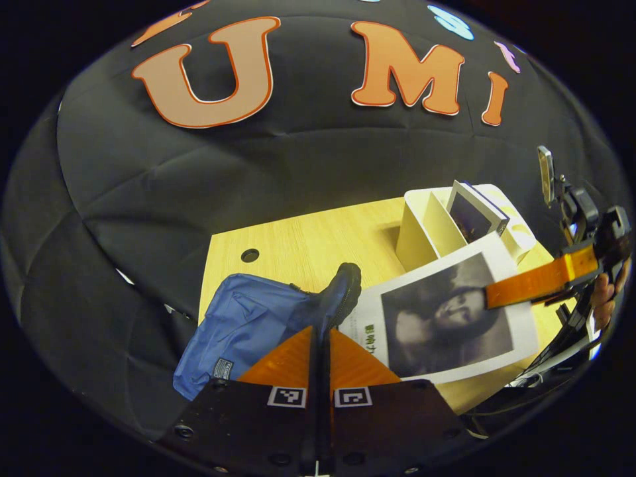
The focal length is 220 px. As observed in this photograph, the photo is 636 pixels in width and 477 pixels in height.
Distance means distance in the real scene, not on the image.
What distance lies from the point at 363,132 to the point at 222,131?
36.3cm

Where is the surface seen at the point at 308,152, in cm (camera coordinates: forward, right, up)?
(52.4, -2.5, 26.2)

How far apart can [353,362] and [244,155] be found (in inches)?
21.74

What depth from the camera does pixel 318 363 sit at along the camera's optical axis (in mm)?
93

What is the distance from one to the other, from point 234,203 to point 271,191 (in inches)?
4.87

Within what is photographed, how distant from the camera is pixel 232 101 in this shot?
1.109 ft

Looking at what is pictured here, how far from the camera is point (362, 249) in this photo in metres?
0.60

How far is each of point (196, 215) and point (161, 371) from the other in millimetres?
628

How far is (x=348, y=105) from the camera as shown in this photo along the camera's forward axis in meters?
0.42

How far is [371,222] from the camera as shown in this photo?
0.69 meters

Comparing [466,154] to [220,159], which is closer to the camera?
[220,159]

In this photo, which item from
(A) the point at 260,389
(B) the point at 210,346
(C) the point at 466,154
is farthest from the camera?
(C) the point at 466,154

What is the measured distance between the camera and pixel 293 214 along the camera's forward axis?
0.73 metres

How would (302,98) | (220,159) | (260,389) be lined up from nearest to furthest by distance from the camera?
(260,389), (302,98), (220,159)

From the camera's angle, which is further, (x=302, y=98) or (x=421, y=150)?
(x=421, y=150)

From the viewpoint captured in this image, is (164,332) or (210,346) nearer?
(210,346)

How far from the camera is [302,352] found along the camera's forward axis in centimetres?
10.3

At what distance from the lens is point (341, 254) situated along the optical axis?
595 mm

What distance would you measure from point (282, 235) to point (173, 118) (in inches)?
20.21

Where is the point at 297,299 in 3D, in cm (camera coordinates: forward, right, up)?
(38.3, -3.8, -13.1)

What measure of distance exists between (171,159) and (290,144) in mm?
319

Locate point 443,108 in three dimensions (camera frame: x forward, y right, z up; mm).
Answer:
(439, 381, 449)

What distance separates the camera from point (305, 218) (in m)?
0.73
